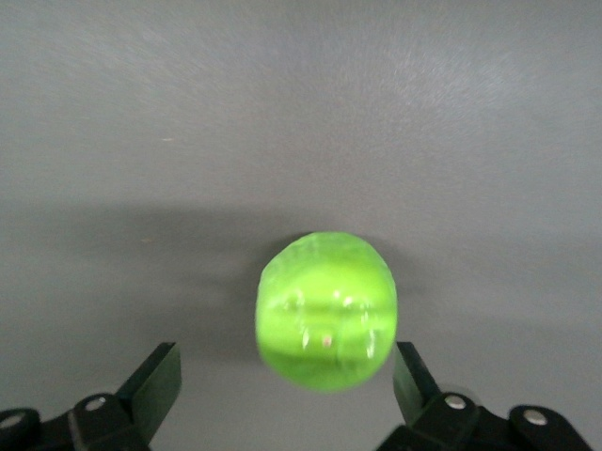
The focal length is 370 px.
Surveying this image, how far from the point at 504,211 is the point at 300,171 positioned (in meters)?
0.124

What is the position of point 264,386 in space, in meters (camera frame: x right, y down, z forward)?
(-0.026, 0.107, 0.242)

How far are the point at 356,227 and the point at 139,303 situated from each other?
0.146 meters

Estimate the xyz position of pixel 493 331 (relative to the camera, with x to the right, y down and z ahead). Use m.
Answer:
(0.121, 0.067, 0.231)

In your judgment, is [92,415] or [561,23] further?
[561,23]

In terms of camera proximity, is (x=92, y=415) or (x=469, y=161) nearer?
(x=92, y=415)

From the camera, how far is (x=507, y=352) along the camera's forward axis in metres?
0.233

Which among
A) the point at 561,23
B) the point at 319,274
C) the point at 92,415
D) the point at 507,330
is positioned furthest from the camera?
the point at 507,330

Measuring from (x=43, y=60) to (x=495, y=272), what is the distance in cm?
29.3

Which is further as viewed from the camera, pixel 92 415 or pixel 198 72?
pixel 198 72

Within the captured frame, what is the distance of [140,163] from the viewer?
215 mm

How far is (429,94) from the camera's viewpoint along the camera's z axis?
8.02 inches

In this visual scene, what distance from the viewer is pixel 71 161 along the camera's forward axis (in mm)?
216

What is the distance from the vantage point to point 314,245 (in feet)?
0.571

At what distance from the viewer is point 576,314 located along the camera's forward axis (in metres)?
0.227

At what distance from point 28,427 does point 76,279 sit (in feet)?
0.509

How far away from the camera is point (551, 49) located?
19.8 cm

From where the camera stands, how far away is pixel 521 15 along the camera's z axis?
195 millimetres

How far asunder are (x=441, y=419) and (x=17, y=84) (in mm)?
267

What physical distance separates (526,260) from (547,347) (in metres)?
0.061

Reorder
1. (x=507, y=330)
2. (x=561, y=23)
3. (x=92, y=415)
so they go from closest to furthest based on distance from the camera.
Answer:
(x=92, y=415)
(x=561, y=23)
(x=507, y=330)

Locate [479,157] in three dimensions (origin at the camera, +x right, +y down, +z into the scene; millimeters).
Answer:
(102, -40, 210)

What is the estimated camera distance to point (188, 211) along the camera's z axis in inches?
8.66
